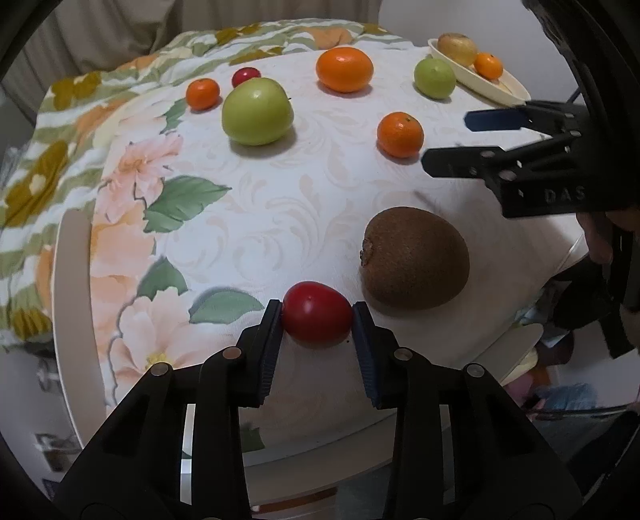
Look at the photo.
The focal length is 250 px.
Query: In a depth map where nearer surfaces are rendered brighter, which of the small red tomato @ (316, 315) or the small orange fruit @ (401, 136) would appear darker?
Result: the small orange fruit
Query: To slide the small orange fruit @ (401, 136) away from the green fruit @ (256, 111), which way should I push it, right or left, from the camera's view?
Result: right
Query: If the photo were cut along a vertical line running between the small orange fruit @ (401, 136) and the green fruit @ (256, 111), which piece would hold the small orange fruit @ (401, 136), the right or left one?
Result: right
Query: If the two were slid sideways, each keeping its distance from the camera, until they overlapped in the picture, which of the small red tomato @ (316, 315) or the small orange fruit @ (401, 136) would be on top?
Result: the small red tomato
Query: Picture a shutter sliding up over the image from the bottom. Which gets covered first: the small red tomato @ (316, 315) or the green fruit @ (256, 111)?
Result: the small red tomato
